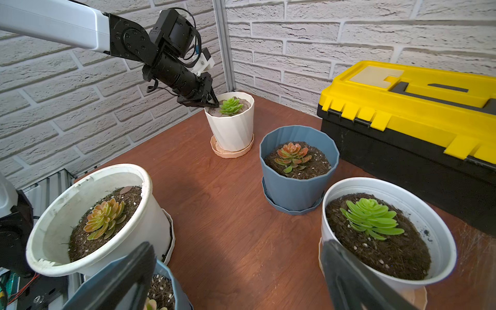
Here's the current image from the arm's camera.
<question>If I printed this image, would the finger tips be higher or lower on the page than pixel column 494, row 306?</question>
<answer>The finger tips are higher in the image.</answer>
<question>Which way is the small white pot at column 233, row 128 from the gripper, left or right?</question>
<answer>Left, as far as I can tell.</answer>
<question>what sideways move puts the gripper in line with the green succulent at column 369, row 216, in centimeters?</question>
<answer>I'd say 17.1 cm to the right.</answer>
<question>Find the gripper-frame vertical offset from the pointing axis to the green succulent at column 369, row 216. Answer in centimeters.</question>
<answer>The TCP, moving up or down in the tool frame to center on the green succulent at column 369, row 216, needs to go 8.6 cm down.</answer>
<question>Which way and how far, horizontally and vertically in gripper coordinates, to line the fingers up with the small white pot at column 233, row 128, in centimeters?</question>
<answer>It's 1.9 cm to the left and 6.1 cm down in the gripper's frame.</answer>
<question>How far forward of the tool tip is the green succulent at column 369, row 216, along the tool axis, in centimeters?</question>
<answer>I'd say 10.9 cm.</answer>
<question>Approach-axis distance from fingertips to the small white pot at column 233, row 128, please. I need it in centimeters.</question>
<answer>36.4 cm more.</answer>
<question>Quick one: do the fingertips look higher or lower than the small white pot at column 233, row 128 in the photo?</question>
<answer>The fingertips are lower in the photo.</answer>
